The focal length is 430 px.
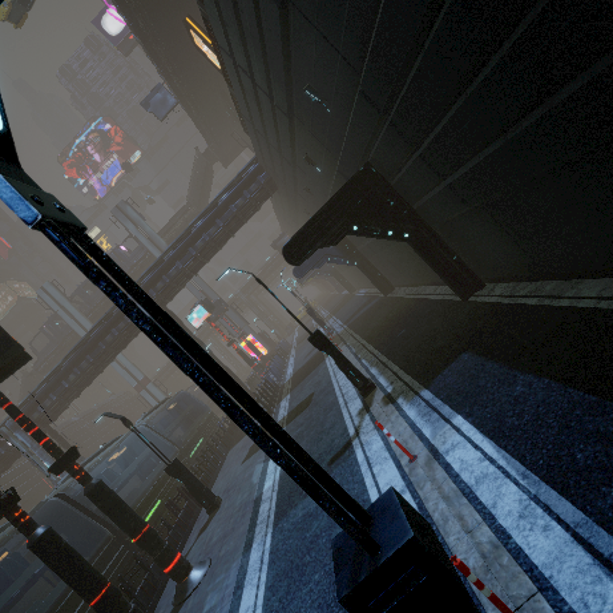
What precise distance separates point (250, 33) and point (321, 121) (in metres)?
3.09

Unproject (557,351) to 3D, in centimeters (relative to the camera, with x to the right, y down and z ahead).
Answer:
(407, 77, 707)

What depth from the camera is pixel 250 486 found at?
48.0ft

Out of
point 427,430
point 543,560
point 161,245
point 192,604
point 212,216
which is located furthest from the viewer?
point 161,245

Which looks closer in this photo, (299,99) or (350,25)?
(350,25)

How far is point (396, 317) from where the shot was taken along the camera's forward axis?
18.5 meters

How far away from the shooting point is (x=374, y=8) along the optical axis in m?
7.58

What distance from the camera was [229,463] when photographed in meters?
21.1

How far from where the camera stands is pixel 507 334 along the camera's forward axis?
29.5 ft

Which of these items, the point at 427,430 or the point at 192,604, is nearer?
the point at 427,430

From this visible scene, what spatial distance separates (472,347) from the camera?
9.77m

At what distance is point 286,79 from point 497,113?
26.2 feet

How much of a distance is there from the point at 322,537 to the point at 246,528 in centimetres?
447

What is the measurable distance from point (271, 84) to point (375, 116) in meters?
5.69

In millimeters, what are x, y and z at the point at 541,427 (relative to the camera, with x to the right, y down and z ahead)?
(3197, 1672, 5837)

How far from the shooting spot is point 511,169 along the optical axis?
7530mm

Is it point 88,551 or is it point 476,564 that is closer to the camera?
point 476,564

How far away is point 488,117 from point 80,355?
2991cm

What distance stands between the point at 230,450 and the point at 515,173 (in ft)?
69.7

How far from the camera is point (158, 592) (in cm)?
1232

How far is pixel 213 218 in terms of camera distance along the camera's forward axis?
29203mm

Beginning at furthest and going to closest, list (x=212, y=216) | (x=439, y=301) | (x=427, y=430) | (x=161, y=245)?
1. (x=161, y=245)
2. (x=212, y=216)
3. (x=439, y=301)
4. (x=427, y=430)

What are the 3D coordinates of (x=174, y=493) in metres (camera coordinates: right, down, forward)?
(-6.32, 9.02, 19.46)
